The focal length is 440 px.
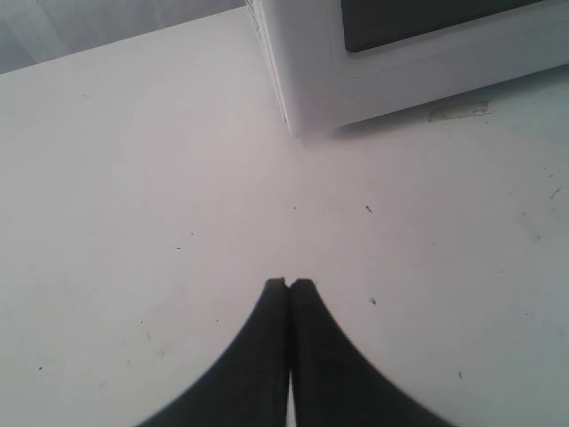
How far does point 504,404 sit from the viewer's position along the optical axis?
203 millimetres

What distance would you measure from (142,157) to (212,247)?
15.5 cm

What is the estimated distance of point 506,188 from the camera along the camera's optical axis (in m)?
0.302

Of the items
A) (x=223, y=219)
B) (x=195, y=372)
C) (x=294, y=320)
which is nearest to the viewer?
(x=294, y=320)

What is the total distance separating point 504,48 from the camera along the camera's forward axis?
34.1 cm

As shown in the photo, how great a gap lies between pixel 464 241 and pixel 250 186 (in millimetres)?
166

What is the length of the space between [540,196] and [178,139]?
311 millimetres

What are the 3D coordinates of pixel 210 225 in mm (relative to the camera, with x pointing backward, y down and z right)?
(-330, 24, -55)

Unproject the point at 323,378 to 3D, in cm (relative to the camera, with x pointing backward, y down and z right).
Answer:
(-7.2, 3.0, 0.7)

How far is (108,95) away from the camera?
53.9 cm

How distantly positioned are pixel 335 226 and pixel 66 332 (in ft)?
0.616

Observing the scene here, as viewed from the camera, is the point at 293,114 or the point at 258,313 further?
the point at 293,114

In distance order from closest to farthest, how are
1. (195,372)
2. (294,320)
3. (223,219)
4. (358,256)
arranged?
1. (294,320)
2. (195,372)
3. (358,256)
4. (223,219)

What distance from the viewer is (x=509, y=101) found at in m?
0.375

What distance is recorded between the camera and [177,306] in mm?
279

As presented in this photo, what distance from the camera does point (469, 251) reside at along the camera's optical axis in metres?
0.269

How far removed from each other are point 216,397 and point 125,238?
0.956 ft

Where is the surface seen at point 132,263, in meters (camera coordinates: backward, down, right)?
(-0.314, 0.050, -0.107)

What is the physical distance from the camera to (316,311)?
0.319 feet

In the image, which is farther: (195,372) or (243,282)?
(243,282)

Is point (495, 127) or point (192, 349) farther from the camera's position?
point (495, 127)

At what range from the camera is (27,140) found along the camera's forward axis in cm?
49.0

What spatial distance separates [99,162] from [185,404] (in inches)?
15.80
